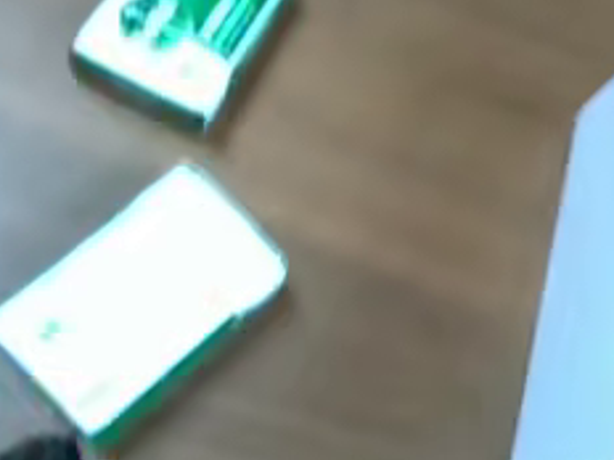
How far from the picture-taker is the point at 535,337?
361 millimetres

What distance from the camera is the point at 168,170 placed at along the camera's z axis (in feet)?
1.180

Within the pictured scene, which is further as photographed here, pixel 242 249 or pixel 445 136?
pixel 445 136

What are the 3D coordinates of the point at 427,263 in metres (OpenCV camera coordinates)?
(0.052, 0.014, 0.365)

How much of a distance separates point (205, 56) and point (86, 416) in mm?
140

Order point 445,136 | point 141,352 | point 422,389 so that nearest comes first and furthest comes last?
point 141,352 < point 422,389 < point 445,136

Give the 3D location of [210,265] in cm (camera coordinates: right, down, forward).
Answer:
(-3.2, 1.2, 32.3)

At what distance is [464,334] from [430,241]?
0.138 feet

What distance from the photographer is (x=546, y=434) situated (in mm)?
317

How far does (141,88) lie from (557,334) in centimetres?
18.8

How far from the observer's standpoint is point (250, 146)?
1.211ft

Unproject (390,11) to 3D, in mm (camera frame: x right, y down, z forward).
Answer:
(40, -103, 403)

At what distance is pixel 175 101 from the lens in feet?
1.128

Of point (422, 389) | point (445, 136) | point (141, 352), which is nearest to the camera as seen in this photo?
point (141, 352)

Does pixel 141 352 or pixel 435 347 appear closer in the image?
pixel 141 352

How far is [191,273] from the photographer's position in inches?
12.62

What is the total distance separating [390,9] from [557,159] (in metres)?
0.107

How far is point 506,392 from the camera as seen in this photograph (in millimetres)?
353

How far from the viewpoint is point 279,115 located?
1.234ft

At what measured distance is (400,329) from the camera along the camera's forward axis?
0.355 metres

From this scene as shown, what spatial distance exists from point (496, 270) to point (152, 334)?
14.6cm

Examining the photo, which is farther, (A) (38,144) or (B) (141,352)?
(A) (38,144)

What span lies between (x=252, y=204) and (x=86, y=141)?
0.221ft
